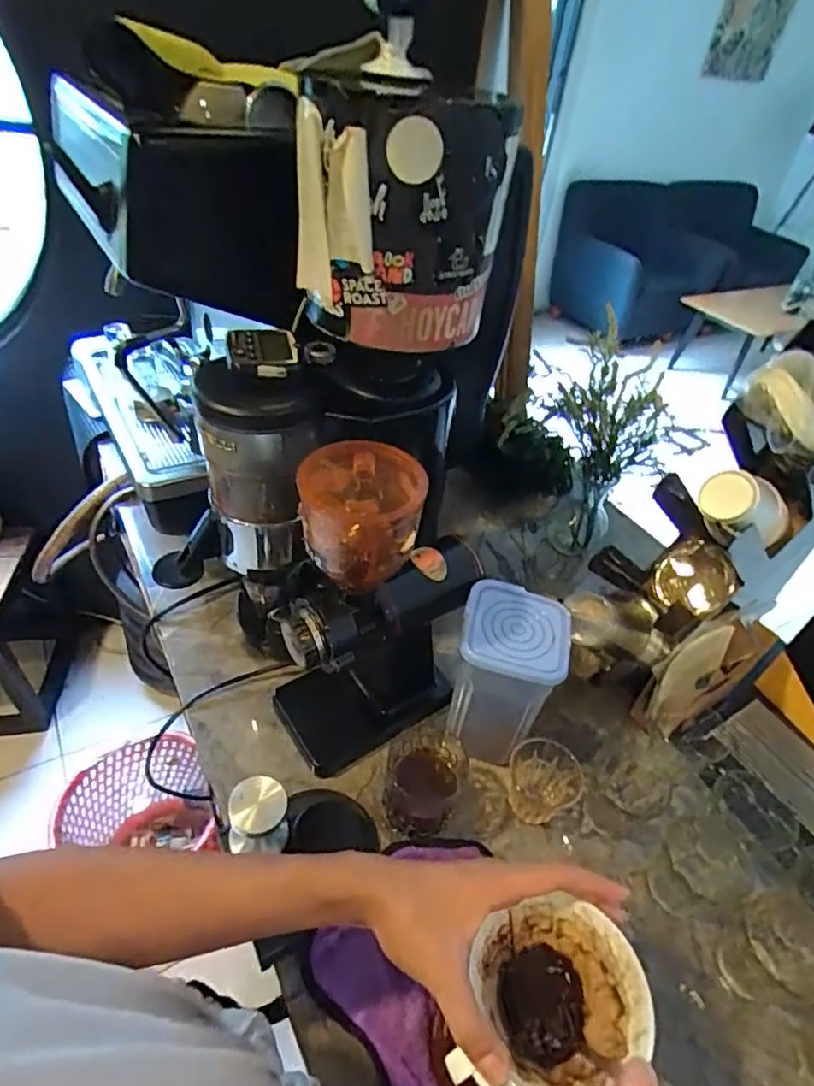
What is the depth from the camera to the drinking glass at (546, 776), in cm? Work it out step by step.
Edge pixels: (543, 738), (543, 825)
Actual size across the view ~ 9.5 cm
Apparent size = 825 - 738 = 87 px
Focal length ~ 570 px
Depth = focal length * actual size / apparent size = 570 * 9.5 / 87 = 62.2 cm
